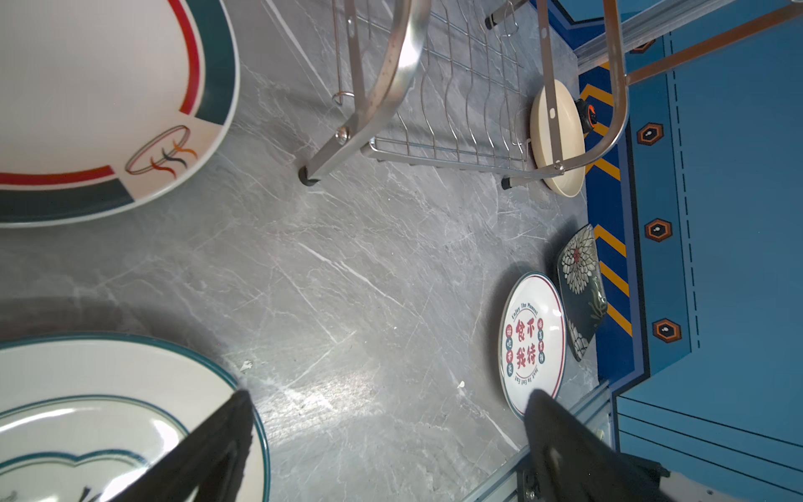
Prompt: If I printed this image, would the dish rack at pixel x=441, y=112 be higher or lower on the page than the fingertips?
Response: The dish rack at pixel x=441, y=112 is higher in the image.

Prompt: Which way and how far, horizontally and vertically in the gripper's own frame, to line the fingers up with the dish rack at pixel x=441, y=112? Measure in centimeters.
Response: To line the gripper up with the dish rack at pixel x=441, y=112 in its own frame, it should move 6.7 centimeters right and 7.0 centimeters up.

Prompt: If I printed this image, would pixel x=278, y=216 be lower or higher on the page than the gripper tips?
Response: Pixel x=278, y=216 is higher in the image.

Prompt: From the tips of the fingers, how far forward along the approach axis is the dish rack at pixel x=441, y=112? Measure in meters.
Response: 0.320 meters.

